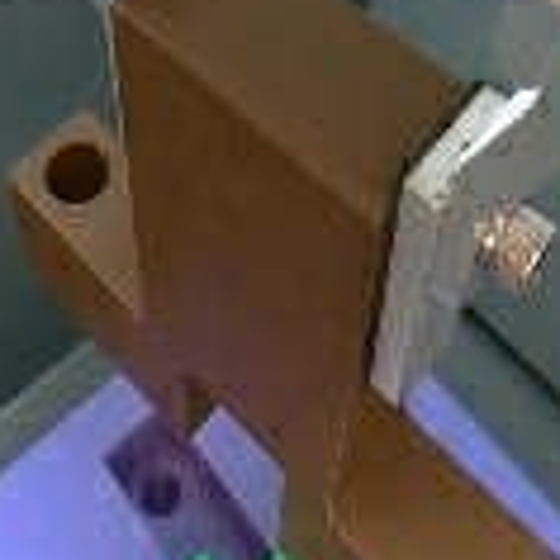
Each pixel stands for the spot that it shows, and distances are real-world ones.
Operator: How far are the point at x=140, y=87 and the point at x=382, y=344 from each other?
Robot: Roughly 5.7 centimeters
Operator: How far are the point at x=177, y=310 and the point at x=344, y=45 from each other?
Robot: Roughly 6.2 centimeters
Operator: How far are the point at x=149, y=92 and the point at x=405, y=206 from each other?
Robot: Roughly 5.3 centimeters
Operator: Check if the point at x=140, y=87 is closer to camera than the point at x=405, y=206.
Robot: No
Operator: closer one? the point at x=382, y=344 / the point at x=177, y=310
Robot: The point at x=382, y=344
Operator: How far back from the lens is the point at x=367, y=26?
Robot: Roughly 13.5 centimeters
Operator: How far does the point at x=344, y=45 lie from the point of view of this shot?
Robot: Roughly 13.2 centimeters
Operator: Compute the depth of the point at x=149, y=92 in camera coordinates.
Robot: Roughly 13.7 centimeters
